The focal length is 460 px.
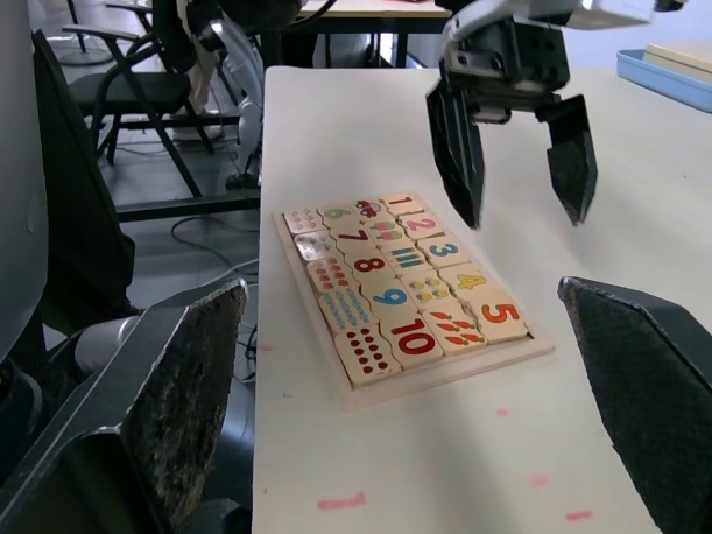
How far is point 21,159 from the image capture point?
201 mm

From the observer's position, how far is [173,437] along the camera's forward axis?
2.60 inches

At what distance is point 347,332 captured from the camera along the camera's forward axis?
264mm

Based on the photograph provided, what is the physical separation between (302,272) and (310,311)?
0.039 m

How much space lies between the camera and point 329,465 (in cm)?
20.5

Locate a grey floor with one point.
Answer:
(157,258)

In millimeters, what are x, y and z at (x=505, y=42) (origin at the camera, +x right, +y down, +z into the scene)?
(77, -115, 227)

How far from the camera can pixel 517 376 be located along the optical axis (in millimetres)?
244

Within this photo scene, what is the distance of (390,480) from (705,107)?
680 mm

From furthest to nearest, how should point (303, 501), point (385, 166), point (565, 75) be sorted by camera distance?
1. point (385, 166)
2. point (565, 75)
3. point (303, 501)

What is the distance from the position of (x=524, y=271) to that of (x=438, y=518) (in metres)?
0.186

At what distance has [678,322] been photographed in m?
0.070

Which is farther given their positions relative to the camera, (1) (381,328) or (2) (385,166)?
(2) (385,166)

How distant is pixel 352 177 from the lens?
0.429 metres

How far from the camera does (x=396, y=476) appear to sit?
7.89 inches

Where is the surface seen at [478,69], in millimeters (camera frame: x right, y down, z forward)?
(65, -104, 235)

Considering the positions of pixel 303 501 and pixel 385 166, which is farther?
pixel 385 166
